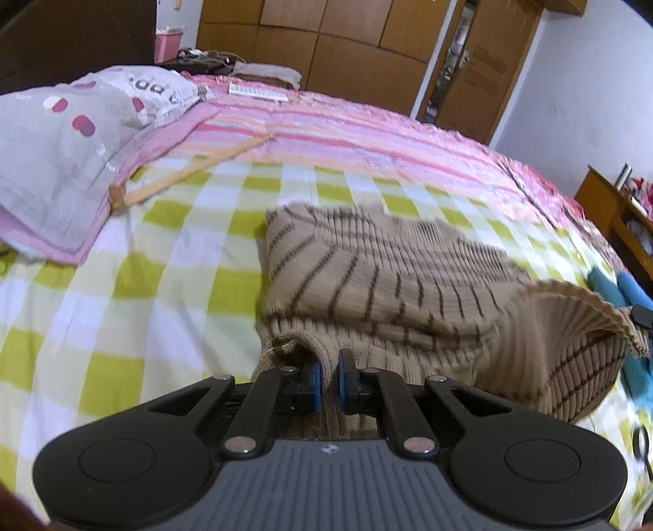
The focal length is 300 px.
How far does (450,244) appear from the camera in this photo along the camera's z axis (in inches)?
16.41

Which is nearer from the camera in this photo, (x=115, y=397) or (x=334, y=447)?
(x=334, y=447)

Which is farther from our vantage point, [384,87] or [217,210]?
[384,87]

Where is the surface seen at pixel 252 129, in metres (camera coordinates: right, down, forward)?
(-0.180, -0.363, 0.639)

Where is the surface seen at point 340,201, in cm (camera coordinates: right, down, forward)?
(1.7, -12.1, 43.8)

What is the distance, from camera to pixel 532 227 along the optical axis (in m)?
0.62

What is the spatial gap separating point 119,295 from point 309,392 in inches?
9.35

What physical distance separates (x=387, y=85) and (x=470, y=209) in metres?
1.86

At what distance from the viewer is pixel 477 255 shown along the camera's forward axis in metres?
0.42

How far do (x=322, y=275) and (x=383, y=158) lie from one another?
0.49 m

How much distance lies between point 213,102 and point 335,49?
4.874ft

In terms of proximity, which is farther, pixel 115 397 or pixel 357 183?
pixel 357 183

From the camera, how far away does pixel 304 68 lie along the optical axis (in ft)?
5.70

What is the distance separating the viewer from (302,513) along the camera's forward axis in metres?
0.04

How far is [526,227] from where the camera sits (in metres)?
0.61

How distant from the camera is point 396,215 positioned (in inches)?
17.71

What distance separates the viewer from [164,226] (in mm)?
311
